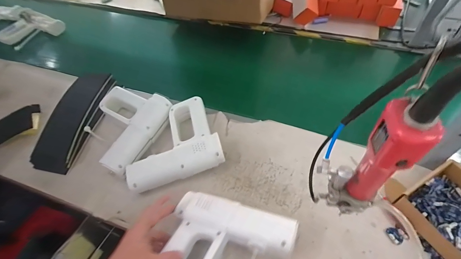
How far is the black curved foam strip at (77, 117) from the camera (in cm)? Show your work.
Opposite edges: (102, 74), (42, 170)
Real size ≈ 30.2 cm
Size in pixels = √((102 - 42)² + (170 - 74)²) = 113 px
Focal length ≈ 250 px
Depth = focal length × real size / size in pixels = 250 × 30.2 / 113 = 66.8 cm
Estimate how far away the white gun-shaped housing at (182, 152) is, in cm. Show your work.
Opposite edges: (125, 172), (218, 135)
Real size ≈ 23.0 cm
Size in pixels = √((218 - 125)² + (172 - 135)²) = 100 px
Depth = focal length × real size / size in pixels = 250 × 23.0 / 100 = 57.5 cm
